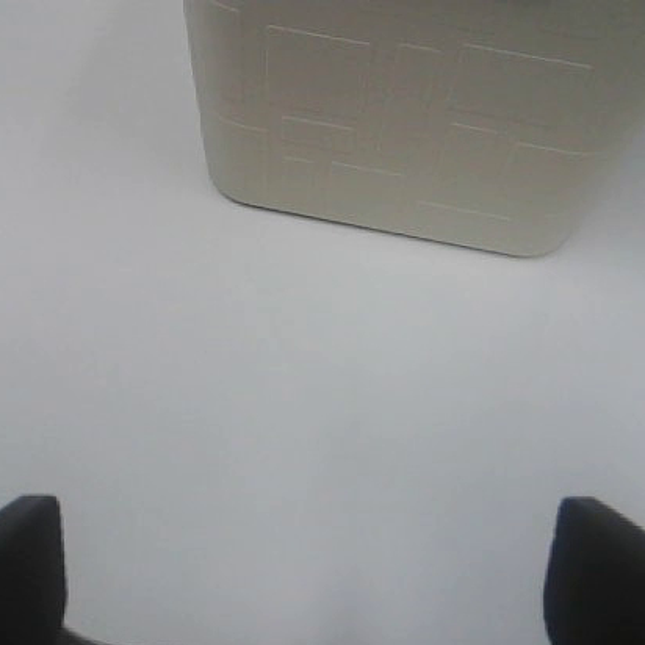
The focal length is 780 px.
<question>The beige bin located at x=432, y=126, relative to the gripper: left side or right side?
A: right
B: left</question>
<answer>A: right</answer>
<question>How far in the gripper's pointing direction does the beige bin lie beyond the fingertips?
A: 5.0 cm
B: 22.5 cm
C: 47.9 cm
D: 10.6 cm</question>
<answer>B: 22.5 cm</answer>
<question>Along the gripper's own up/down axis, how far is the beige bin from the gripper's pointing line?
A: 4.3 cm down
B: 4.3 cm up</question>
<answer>B: 4.3 cm up</answer>
